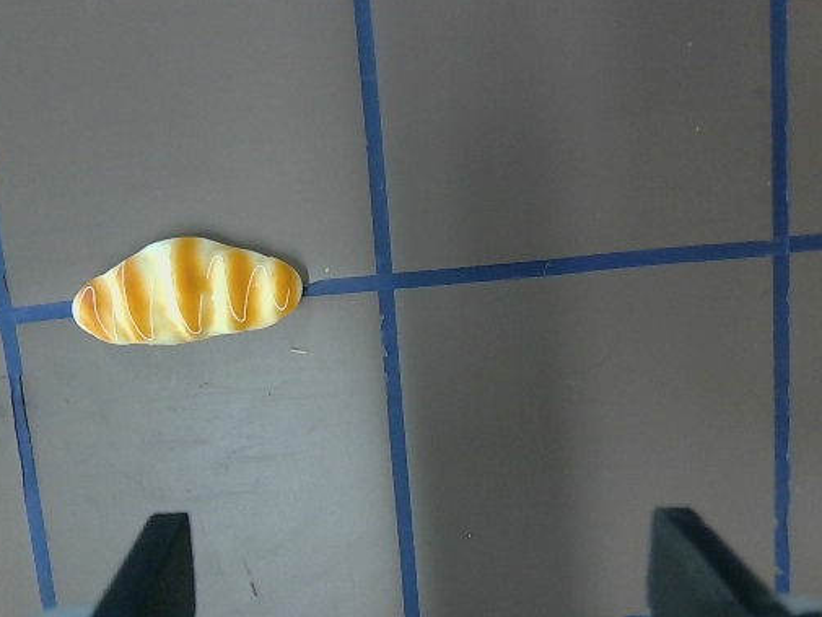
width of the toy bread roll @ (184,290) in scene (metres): 0.060
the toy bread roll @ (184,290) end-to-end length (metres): 0.133
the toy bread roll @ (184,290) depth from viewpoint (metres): 0.443
